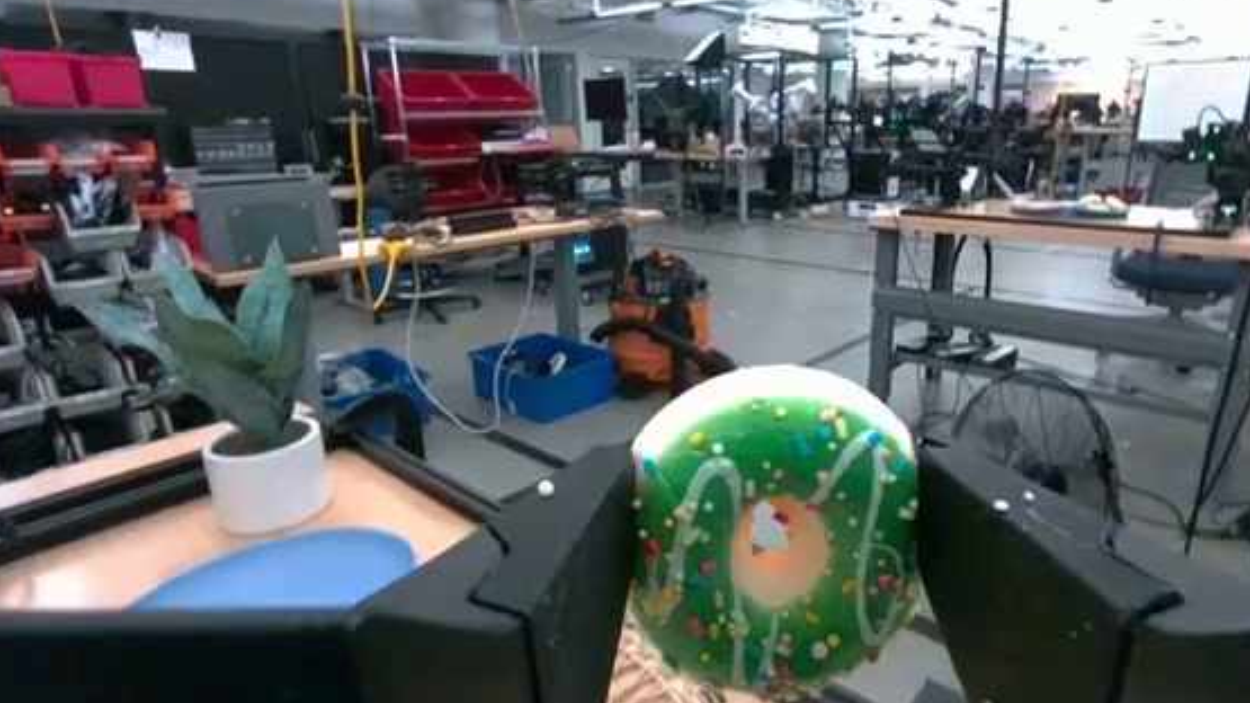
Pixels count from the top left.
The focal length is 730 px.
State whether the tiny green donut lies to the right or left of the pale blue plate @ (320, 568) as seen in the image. right
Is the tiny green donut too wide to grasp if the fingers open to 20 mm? yes
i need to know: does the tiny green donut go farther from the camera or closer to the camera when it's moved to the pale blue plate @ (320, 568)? farther
